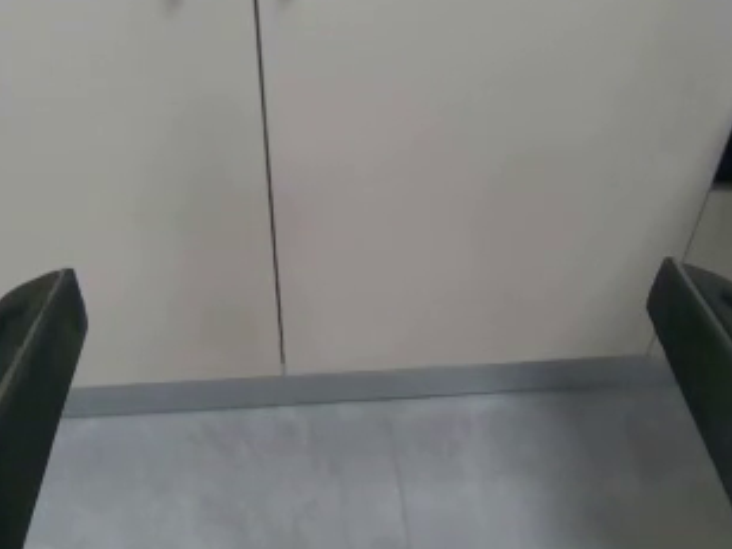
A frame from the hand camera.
(1) Please compute the straight-line distance between the cabinet doors near (505, 103) and point (690, 212).
Solution: Around 24.7 centimeters.
(2) checking depth order, point (127, 255) or point (153, 96) nearer the camera?
Solution: Point (153, 96).
(3) Say the depth of the cabinet doors near (505, 103).
Solution: Around 68.1 centimeters.
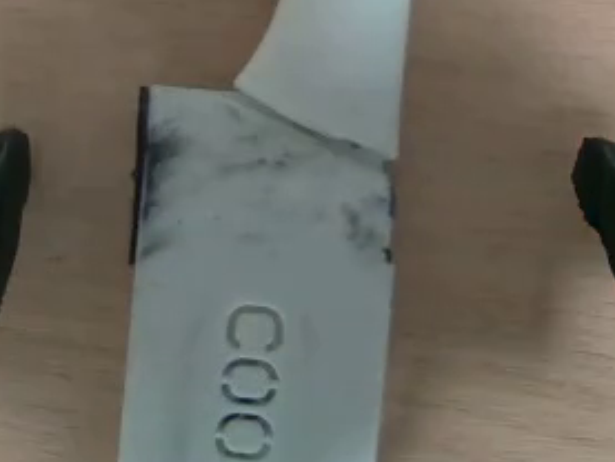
(4) Please compute the straight-line distance between the knife near (263, 356) and point (522, 141).
Solution: Around 7.3 centimeters.
(5) Say the depth of point (23, 45).
Solution: Around 14.4 centimeters.
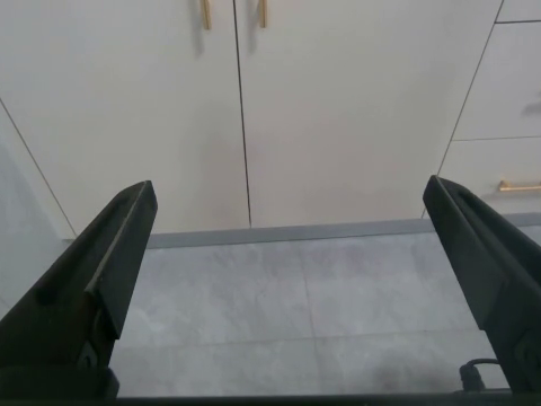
(6) Please compute the straight-line distance between point (374, 169) and the double-door cabinet near (242, 102).
Solution: Around 32.8 centimeters.
(7) Say the depth of the double-door cabinet near (242, 102).
Solution: Around 66.1 centimeters.
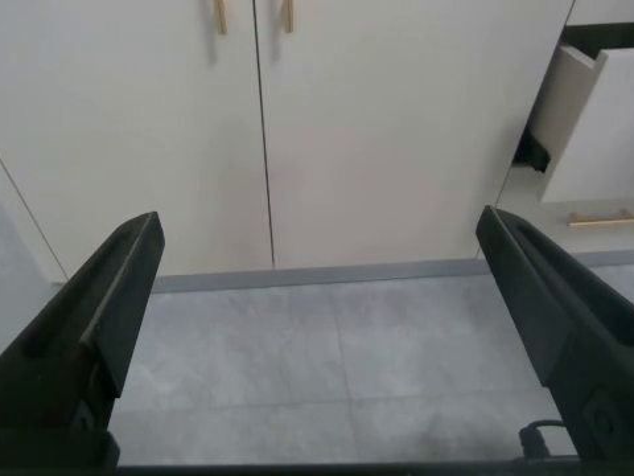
(8) Please compute the straight-line distance between the floor near (305, 351) and point (325, 58).
Solution: Around 57.8 centimeters.
(9) Say the depth of point (193, 222).
Solution: Around 77.6 centimeters.
